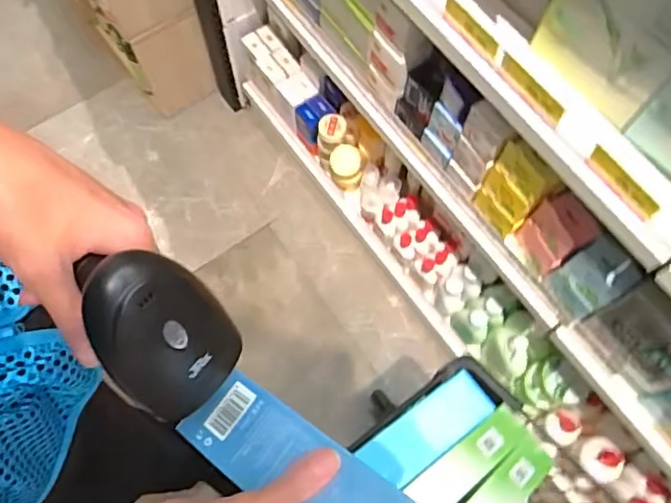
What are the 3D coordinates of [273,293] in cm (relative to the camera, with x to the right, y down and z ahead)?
(-15.5, 10.3, 138.5)

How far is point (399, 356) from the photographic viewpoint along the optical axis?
1.31 metres

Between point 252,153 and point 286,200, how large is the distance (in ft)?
0.58

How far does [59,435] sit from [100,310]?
19.8 centimetres

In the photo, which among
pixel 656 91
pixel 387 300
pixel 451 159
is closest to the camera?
pixel 656 91

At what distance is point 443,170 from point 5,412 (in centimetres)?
73.7

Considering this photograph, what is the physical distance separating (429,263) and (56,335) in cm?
85.9

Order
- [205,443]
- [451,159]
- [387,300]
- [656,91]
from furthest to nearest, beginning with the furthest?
[387,300] > [451,159] > [656,91] > [205,443]

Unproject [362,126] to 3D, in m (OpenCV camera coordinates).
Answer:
(0.058, -0.273, 1.217)

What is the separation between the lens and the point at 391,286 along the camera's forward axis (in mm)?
1351

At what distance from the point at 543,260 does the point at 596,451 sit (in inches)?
16.42

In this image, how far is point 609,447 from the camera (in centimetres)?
99.9

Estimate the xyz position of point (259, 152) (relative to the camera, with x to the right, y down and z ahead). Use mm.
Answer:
(-210, -275, 1548)

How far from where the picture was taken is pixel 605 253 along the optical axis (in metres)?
0.79

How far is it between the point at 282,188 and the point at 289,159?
8.1 centimetres

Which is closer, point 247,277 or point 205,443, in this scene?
point 205,443

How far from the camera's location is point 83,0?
1.60 metres

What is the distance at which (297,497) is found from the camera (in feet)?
0.94

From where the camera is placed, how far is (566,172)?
2.115 ft

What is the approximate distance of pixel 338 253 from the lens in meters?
1.40

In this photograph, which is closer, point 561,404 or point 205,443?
point 205,443

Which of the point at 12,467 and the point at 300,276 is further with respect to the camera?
the point at 300,276

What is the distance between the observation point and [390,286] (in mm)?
1353
